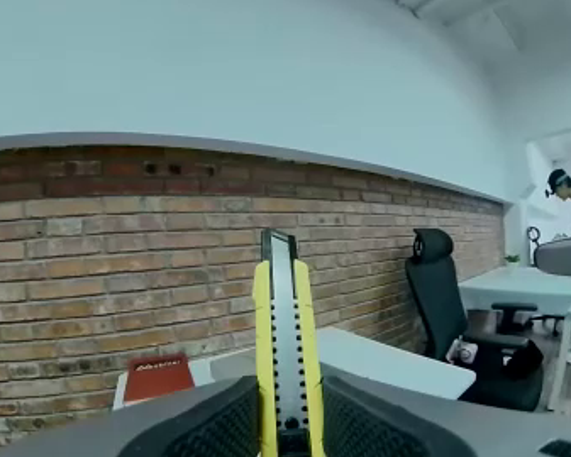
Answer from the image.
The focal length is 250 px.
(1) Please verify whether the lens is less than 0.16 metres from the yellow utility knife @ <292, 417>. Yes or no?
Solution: yes
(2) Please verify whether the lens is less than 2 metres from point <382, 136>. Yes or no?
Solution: yes
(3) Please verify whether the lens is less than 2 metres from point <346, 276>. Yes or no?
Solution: yes
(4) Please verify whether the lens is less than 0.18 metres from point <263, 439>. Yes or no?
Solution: yes
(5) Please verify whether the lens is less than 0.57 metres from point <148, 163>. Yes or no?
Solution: no
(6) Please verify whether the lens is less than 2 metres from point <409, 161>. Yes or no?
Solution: yes
